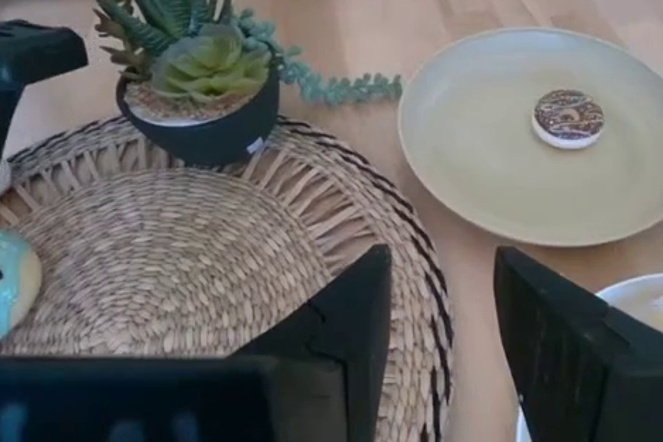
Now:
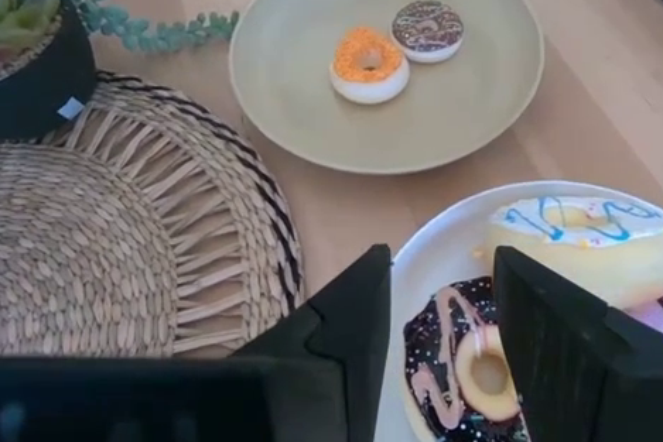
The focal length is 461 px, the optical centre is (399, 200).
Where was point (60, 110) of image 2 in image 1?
[248, 147]
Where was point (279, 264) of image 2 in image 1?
[432, 318]
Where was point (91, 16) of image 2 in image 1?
[284, 69]
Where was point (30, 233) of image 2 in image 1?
[209, 252]
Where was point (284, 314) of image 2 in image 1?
[435, 367]
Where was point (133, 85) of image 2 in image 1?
[302, 130]
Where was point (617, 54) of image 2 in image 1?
out of view
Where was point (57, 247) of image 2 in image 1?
[231, 268]
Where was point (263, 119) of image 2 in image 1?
[426, 178]
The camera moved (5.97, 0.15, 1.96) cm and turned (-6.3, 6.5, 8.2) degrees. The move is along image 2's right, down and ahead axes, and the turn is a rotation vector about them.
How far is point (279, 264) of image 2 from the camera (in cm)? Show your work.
Same point in image 1: (432, 318)
Lens distortion: small
With the camera's turn undone = (432, 318) rotated by (6.3, -6.5, -8.2) degrees = (392, 263)
Disparity in x = 392 - 279 = 113 px
Pixels from centre = 392 - 399 = -7 px
Depth = (focal length * move right - pixels from centre * move ahead) / disparity = (461 * 5.97 - (-7) * 1.96) / 113 = (2752.17 - (-13.72)) / 113 = 2765.89 / 113 = 24.5 cm
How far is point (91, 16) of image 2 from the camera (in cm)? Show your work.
Same point in image 1: (284, 69)
Lens distortion: small
With the camera's turn undone = (284, 69) rotated by (6.3, -6.5, -8.2) degrees = (198, 29)
Disparity in x = 198 - 91 = 107 px
Pixels from centre = 198 - 399 = -201 px
Depth = (focal length * move right - pixels from centre * move ahead) / disparity = (461 * 5.97 - (-201) * 1.96) / 107 = (2752.17 - (-393.96)) / 107 = 3146.13 / 107 = 29.4 cm
